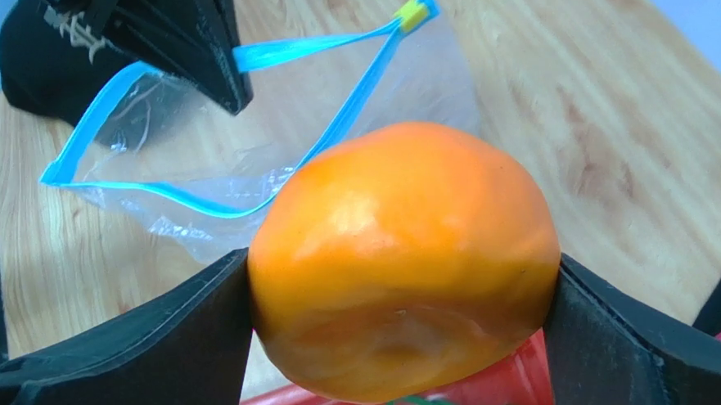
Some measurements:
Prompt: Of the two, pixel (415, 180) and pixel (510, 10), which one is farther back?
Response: Pixel (510, 10) is the farther one.

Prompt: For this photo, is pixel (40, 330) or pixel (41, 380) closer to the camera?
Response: Looks like pixel (41, 380).

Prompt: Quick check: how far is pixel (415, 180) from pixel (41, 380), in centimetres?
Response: It comes to 7.1 cm.

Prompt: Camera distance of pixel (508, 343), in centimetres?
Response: Depth: 12.7 cm.

